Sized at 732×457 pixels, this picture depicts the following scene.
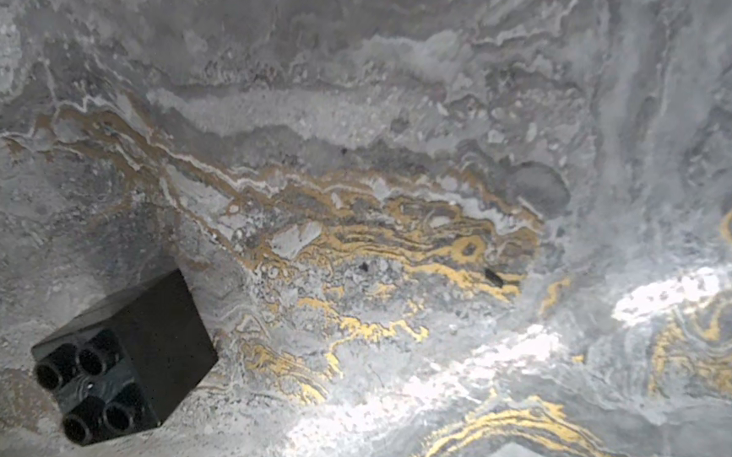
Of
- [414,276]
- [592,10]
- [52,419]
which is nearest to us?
[592,10]

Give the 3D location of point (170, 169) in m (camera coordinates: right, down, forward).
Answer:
(-0.060, -0.017, 0.167)

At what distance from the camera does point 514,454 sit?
16.8cm

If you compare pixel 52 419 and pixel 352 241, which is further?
pixel 52 419

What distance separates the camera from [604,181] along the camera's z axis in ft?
0.483

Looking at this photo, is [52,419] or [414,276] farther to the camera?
[52,419]

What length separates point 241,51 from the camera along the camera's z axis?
0.508 ft

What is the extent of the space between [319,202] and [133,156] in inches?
2.35

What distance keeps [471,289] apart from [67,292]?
0.443 ft

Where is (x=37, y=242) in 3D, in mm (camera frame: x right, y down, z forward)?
(-114, 4, 182)

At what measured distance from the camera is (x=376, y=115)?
0.152 metres

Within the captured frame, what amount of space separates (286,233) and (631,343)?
0.312ft

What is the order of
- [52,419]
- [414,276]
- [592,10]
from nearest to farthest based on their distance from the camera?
[592,10], [414,276], [52,419]

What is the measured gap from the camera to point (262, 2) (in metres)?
0.151

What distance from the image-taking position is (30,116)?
0.562ft

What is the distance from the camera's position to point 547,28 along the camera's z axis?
0.142 m

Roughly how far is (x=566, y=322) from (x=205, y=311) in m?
0.106

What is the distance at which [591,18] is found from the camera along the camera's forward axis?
14.0cm

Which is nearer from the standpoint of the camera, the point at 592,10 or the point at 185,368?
the point at 592,10

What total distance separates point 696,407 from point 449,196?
0.081 m

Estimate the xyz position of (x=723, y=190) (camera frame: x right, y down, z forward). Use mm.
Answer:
(79, -7, 144)

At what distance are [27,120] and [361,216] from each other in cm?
11.1

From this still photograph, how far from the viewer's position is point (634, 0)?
0.138m
